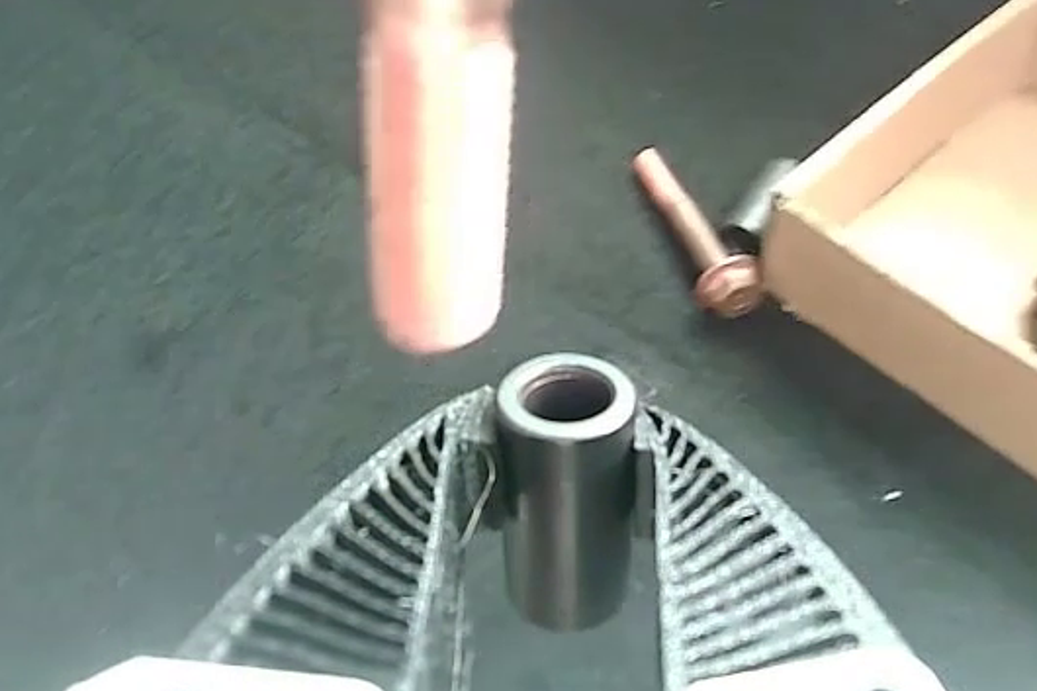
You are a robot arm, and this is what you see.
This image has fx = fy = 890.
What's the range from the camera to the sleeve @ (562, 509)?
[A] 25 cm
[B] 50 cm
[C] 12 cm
[C] 12 cm
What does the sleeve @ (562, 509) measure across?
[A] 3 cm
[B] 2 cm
[B] 2 cm
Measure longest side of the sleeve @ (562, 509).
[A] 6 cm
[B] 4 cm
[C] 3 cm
[B] 4 cm
